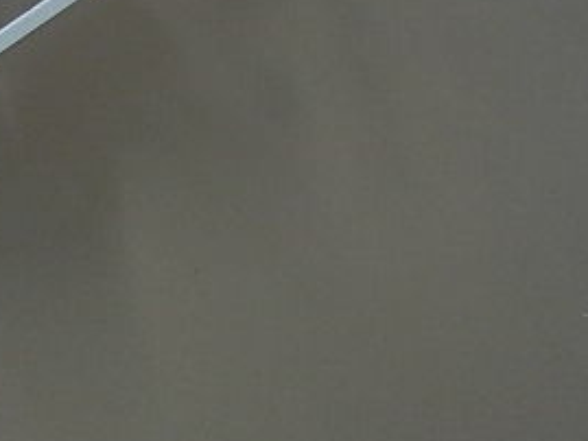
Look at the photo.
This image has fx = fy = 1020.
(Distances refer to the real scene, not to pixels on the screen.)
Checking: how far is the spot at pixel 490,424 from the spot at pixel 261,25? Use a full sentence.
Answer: distance from the spot at pixel 490,424 to the spot at pixel 261,25 is roughly 19.1 cm
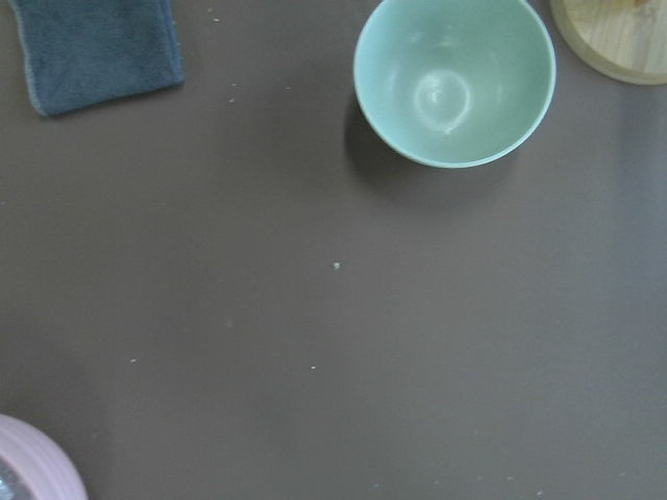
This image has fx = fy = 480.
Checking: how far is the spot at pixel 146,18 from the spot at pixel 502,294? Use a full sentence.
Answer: distance from the spot at pixel 146,18 to the spot at pixel 502,294 is roughly 35.5 cm
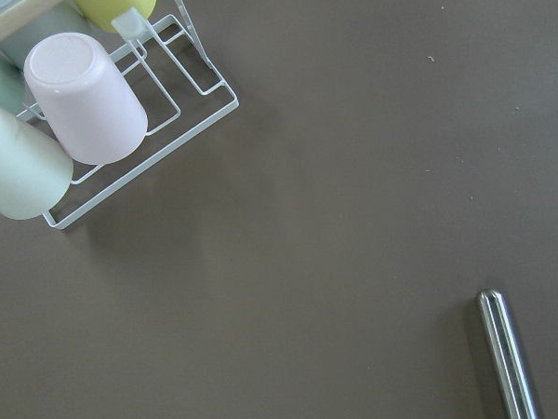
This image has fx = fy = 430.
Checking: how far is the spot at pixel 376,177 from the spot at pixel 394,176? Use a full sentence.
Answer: distance from the spot at pixel 376,177 to the spot at pixel 394,176 is roughly 1.8 cm
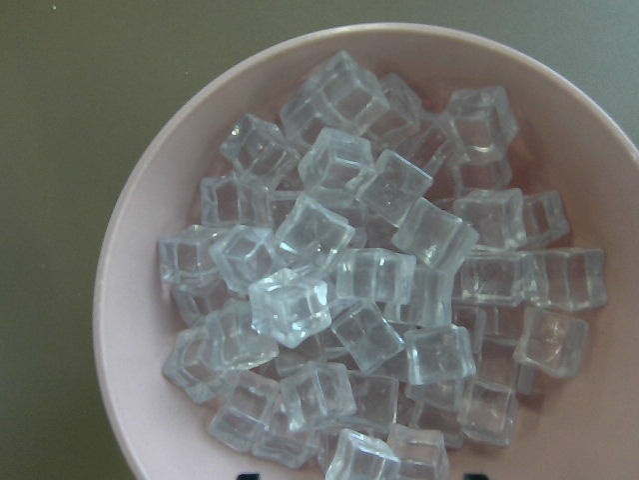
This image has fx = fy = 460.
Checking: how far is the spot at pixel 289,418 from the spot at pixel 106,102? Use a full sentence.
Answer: distance from the spot at pixel 289,418 to the spot at pixel 106,102 is roughly 21.1 cm
